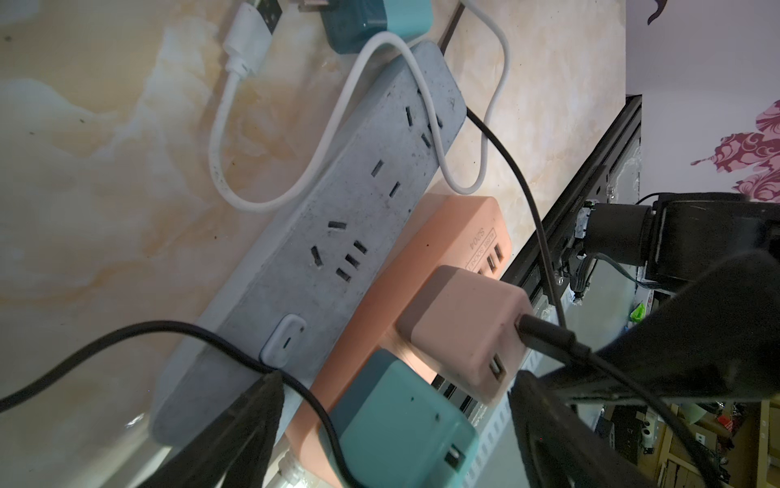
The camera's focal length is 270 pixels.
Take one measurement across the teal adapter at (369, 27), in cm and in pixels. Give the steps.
Real span ≈ 4.7 cm
Opposite edges: (324, 27), (430, 27)
Span in the image = 430 − 324 = 106 px
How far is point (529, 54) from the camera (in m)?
0.232
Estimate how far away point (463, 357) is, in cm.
9.9
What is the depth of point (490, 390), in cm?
10.0
